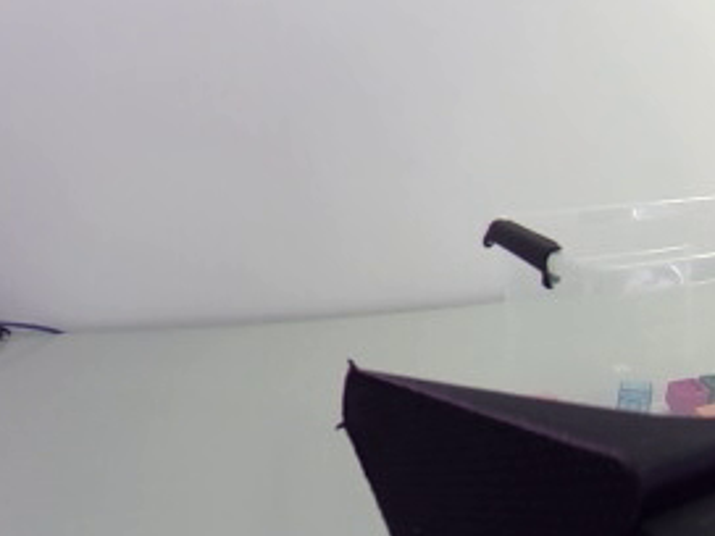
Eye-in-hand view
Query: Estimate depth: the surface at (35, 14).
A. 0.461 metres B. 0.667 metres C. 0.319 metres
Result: B
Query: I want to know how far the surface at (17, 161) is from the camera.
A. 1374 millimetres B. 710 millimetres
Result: B
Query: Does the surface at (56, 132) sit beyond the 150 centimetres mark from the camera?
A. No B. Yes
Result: A
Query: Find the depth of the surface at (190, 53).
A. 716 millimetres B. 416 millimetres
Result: A
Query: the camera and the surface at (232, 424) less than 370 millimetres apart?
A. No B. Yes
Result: A
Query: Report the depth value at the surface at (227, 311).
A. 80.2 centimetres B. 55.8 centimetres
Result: A
